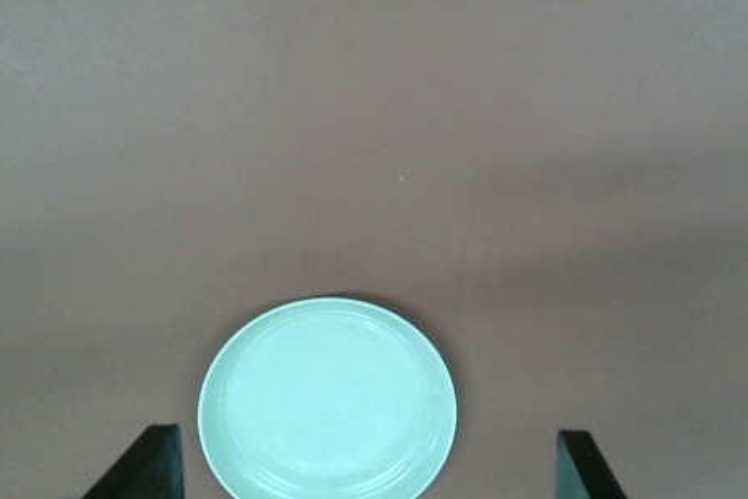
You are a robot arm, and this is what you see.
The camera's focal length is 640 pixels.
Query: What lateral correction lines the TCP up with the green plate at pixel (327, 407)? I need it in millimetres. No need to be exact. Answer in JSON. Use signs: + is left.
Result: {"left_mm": 58}
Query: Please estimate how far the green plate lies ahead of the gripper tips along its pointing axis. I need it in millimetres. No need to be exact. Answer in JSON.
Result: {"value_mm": 334}
